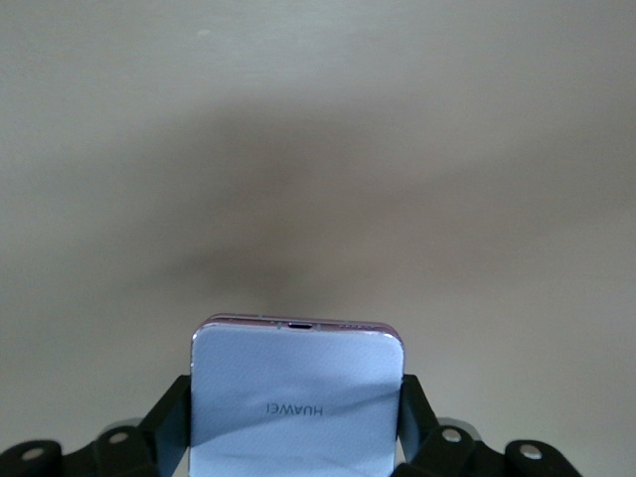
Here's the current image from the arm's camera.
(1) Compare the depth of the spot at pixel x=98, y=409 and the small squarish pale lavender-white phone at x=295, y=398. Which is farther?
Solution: The spot at pixel x=98, y=409 lies farther out.
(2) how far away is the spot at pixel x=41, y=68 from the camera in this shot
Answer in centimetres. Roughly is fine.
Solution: Depth: 20 cm.
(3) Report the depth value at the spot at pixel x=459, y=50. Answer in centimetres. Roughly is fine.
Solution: Roughly 22 cm.
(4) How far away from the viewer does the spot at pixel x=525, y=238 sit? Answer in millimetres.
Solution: 276 mm from the camera.
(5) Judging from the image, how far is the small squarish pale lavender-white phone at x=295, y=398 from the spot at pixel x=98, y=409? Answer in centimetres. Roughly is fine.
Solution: That's roughly 24 cm.
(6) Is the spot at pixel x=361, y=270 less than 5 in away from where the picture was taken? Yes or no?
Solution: no
